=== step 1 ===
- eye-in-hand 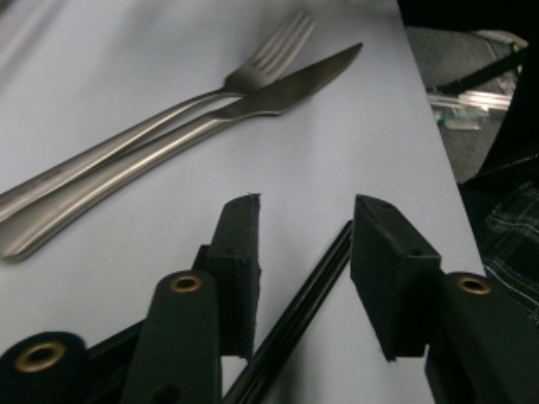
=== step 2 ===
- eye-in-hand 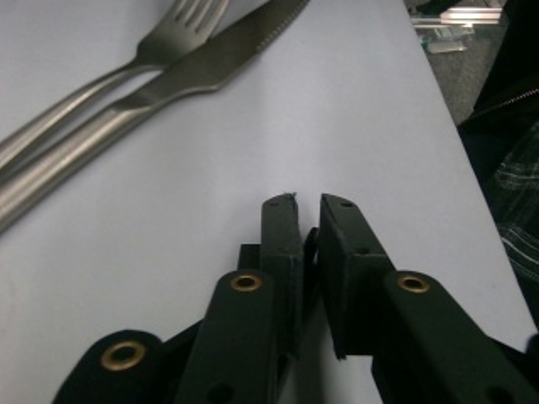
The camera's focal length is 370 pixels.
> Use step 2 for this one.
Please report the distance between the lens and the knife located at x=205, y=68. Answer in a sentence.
The knife located at x=205, y=68 is at a depth of 14.3 cm.
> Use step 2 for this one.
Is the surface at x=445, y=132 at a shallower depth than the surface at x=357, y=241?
no
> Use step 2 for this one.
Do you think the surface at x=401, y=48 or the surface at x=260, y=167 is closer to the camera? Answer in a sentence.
Between the surface at x=401, y=48 and the surface at x=260, y=167, the lens is nearest to the surface at x=260, y=167.
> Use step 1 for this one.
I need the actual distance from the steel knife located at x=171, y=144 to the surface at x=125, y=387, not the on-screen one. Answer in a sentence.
Between the steel knife located at x=171, y=144 and the surface at x=125, y=387, the distance is 13.8 cm.
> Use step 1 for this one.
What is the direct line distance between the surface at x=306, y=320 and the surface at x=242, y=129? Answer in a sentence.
The segment joining the surface at x=306, y=320 and the surface at x=242, y=129 has a length of 10.2 cm.
